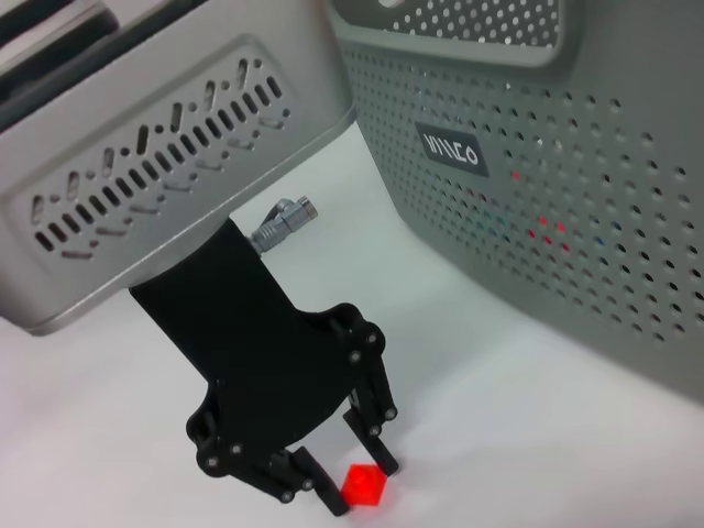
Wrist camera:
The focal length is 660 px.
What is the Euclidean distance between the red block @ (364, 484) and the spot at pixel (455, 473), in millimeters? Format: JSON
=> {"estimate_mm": 41}
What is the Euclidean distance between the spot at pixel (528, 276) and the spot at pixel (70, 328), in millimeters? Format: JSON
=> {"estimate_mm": 402}
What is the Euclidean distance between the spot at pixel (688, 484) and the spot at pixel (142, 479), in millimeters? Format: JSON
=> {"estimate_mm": 276}
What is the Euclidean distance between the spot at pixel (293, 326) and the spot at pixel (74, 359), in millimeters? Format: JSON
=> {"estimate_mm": 351}
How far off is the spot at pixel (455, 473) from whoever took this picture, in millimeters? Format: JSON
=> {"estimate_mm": 297}
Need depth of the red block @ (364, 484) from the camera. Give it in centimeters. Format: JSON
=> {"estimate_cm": 30.1}
